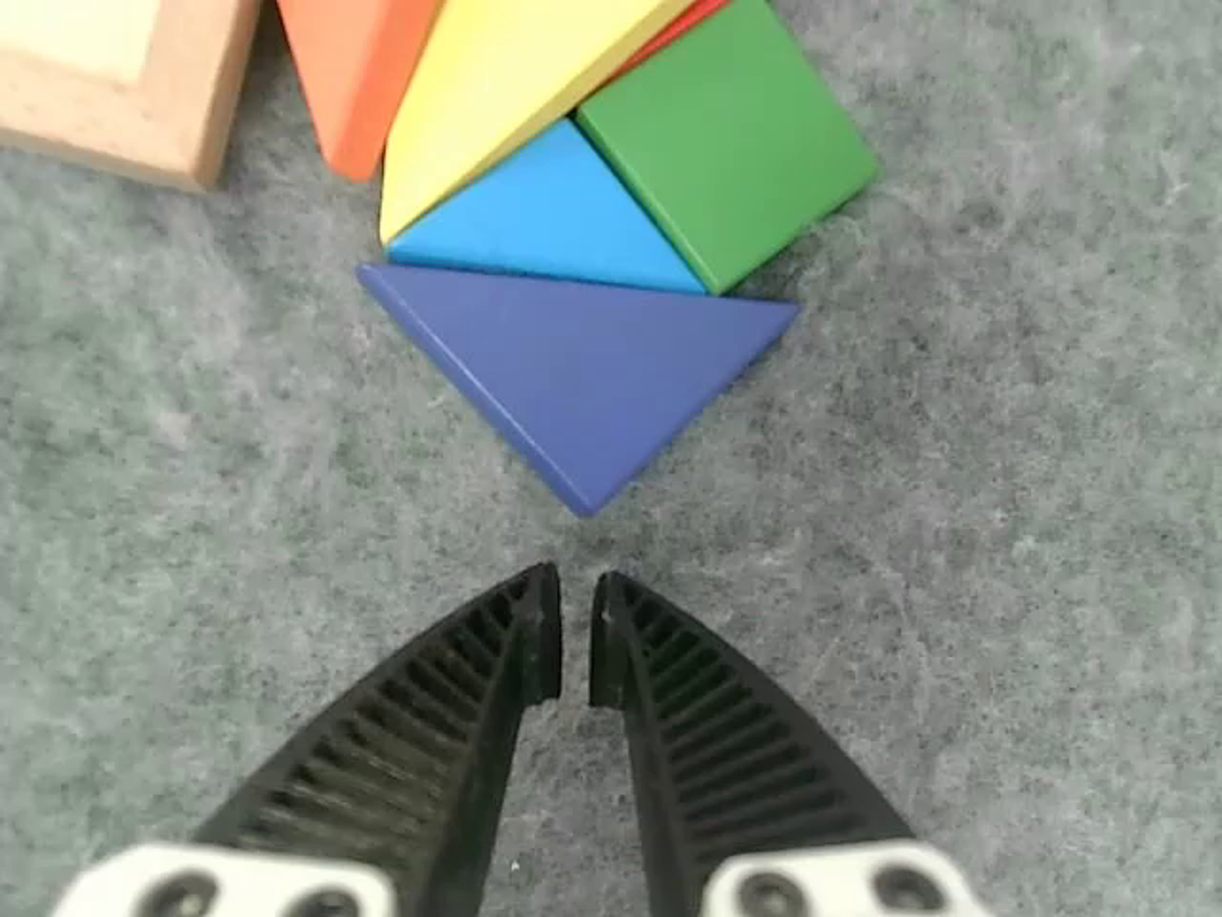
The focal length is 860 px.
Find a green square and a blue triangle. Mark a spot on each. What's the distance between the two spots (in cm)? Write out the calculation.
Green square: pixel (722, 132), depth ≈ 13.4 cm
Blue triangle: pixel (587, 373), depth ≈ 12.4 cm
Gap in the image plane ≈ 4.3 cm
Depth gap = 13.4 - 12.4 = 1.0 cm
Distance = √(gap in the image plane² + depth gap²) = √(4.3² + 1.0²) = 4.4 cm
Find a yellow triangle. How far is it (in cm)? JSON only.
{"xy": [506, 65], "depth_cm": 11.4}
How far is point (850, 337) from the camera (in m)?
0.14
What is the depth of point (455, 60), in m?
0.12
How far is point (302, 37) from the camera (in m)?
0.12
